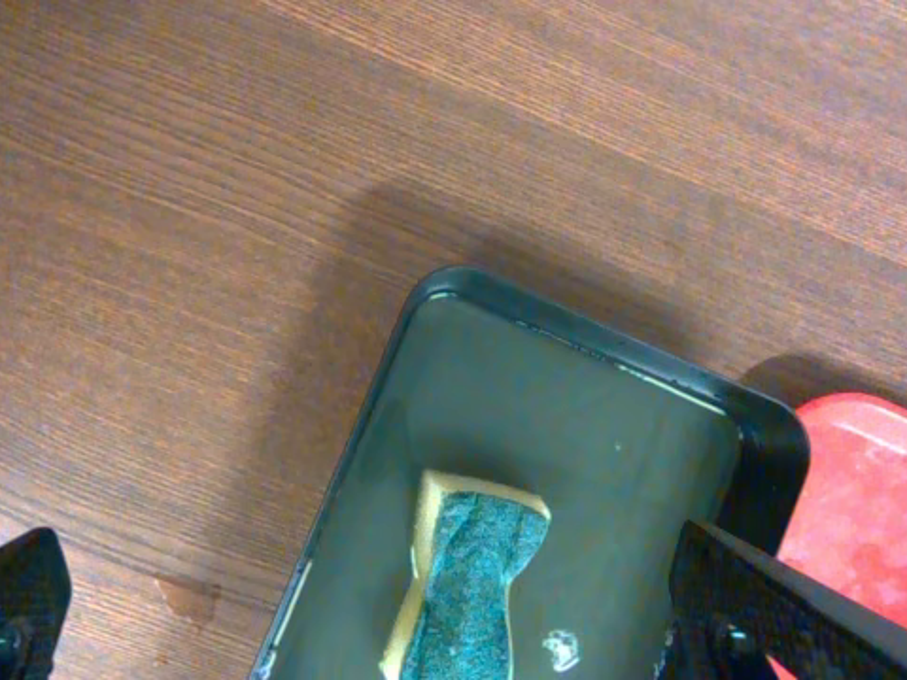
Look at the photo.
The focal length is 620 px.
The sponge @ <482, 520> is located 17.7 cm from the end effector's fingertips.
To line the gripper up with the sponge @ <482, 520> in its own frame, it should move 4.6 cm to the right and 11.1 cm down.
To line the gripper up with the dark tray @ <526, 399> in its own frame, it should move 7.3 cm to the right and 8.2 cm down.
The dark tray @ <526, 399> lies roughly 21.1 cm from the fingertips.
